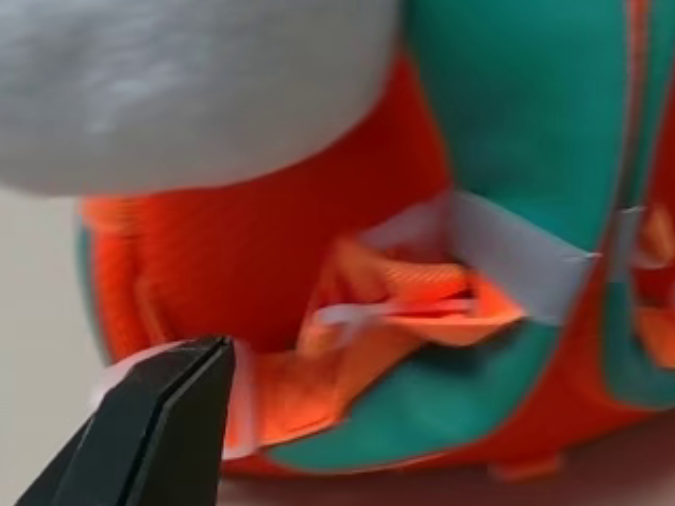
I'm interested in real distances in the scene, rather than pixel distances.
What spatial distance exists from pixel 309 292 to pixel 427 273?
0.041 metres

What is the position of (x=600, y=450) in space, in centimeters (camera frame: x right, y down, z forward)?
(9.0, 6.7, 27.5)

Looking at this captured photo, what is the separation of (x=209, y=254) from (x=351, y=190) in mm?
41

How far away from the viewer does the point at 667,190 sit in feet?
0.695

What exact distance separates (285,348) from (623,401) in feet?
0.292

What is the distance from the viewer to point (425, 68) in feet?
0.507

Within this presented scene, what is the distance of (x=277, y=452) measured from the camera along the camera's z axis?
0.223 m

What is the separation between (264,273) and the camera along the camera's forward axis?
8.27 inches

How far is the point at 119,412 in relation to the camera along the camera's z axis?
0.321 ft

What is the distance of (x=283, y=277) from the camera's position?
0.210 m

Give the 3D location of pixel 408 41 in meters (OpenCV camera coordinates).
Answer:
(0.013, -0.038, 0.151)

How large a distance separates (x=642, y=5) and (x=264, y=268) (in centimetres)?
10.7

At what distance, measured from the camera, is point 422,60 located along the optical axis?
15.3 cm

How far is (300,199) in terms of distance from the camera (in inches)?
7.73

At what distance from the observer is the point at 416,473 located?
0.899 ft

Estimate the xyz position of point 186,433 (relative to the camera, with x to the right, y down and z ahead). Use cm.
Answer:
(-1.8, 2.2, 10.2)

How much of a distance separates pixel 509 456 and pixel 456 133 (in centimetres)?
13.6
